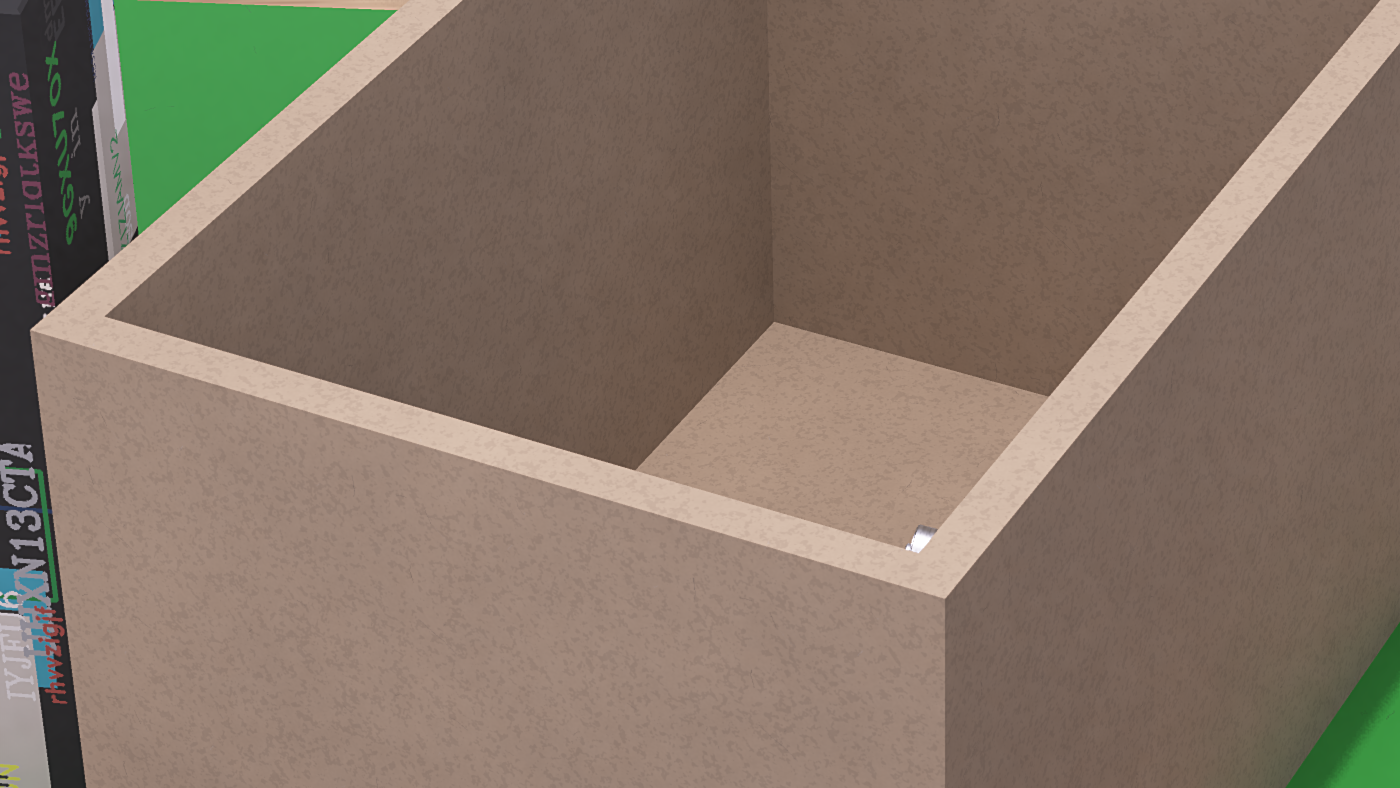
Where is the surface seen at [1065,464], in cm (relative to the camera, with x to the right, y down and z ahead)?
(6.9, 1.3, 93.3)

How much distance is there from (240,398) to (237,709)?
0.079m

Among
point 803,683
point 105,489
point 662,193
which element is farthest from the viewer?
point 662,193

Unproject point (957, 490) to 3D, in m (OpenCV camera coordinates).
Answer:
(0.063, 0.024, 1.209)

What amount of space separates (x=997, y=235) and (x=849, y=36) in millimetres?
62

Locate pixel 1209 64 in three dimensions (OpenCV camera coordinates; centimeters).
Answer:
(12.0, -7.8, 116.6)

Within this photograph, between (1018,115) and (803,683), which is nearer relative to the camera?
(803,683)

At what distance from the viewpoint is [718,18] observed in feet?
3.929

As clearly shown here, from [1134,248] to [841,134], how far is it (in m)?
0.081

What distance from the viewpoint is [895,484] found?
1212mm

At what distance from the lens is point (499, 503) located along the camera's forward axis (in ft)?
3.072

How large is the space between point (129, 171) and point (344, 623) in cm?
15.7

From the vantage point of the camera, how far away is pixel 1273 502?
3.460ft

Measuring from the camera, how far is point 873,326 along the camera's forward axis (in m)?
1.258

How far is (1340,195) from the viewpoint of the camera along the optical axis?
3.420ft

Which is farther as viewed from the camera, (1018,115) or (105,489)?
(1018,115)

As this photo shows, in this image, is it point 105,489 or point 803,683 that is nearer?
point 803,683

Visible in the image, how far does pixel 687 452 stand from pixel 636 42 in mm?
117

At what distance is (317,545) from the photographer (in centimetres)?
96.7

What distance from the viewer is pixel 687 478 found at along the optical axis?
3.992 ft

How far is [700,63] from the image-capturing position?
3.920 ft

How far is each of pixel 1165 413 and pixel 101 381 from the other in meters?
0.209

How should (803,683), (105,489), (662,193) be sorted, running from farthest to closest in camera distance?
(662,193) > (105,489) > (803,683)
